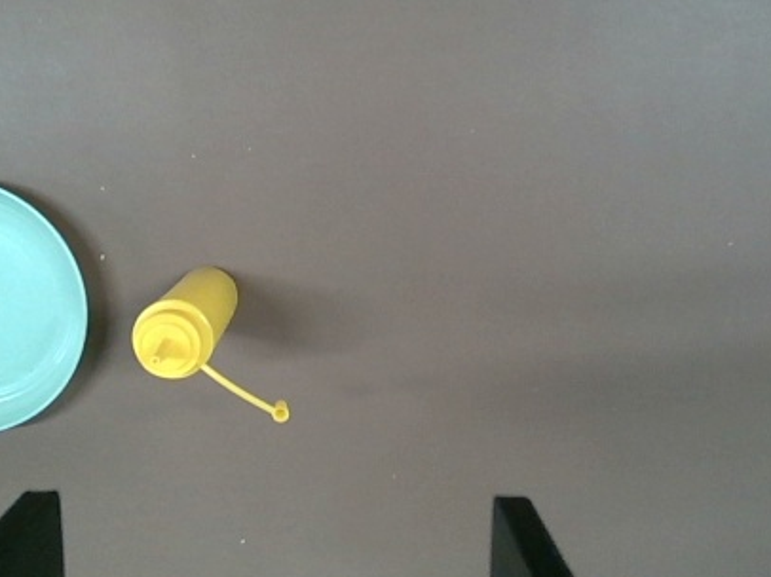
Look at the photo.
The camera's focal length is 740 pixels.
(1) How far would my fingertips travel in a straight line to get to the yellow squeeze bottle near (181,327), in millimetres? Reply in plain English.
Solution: The yellow squeeze bottle near (181,327) sits 267 mm from the gripper's fingertips.
